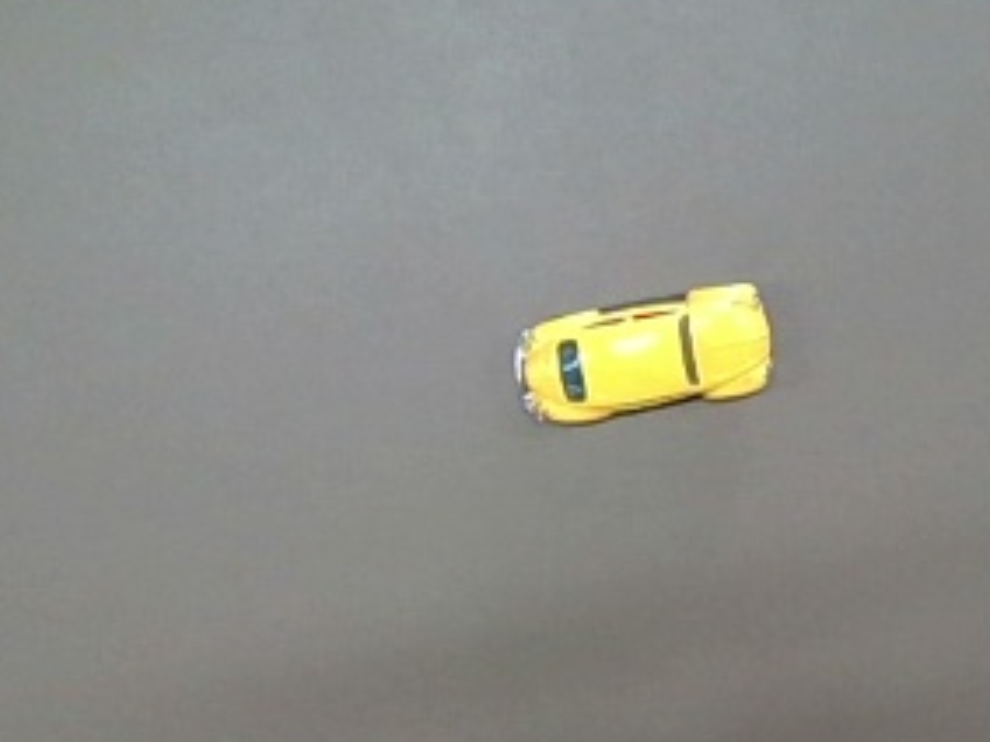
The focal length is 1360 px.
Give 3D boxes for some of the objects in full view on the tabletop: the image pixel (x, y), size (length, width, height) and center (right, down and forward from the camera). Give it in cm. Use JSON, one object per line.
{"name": "yellow toy car", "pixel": [715, 341], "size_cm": [10.7, 4.7, 2.6], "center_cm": [6.3, -0.7, 59.2]}

